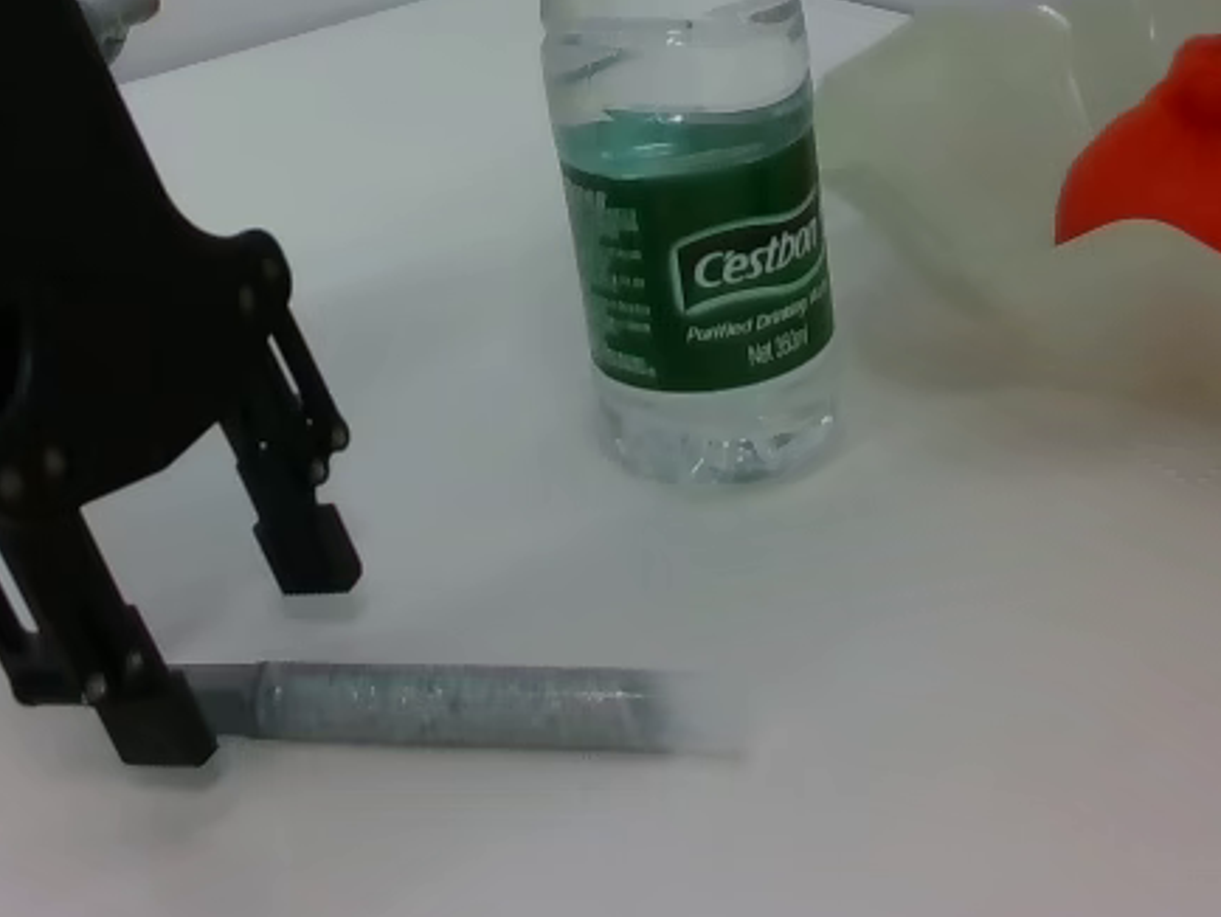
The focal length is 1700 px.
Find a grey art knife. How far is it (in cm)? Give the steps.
Position in the image: (451, 710)
Endpoints: (460, 745), (462, 666)
Apparent span = sqrt((462 - 460)**2 + (745 - 666)**2) = 79 px
Real span ~ 1.6 cm
Depth = focal length * real span / apparent span = 1700 * 1.6 / 79 = 34.4 cm
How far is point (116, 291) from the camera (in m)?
0.30
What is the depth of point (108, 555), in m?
0.44
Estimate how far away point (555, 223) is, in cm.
59.5
